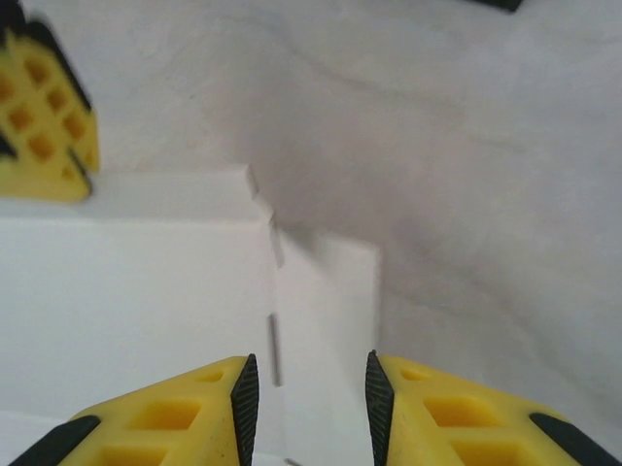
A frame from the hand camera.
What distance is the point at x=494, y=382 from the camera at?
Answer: 234 millimetres
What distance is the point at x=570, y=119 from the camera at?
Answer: 297 millimetres
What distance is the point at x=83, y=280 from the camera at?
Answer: 197 millimetres
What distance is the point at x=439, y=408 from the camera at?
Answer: 69 millimetres
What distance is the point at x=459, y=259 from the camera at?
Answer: 268 millimetres
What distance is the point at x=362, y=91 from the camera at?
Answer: 340 millimetres
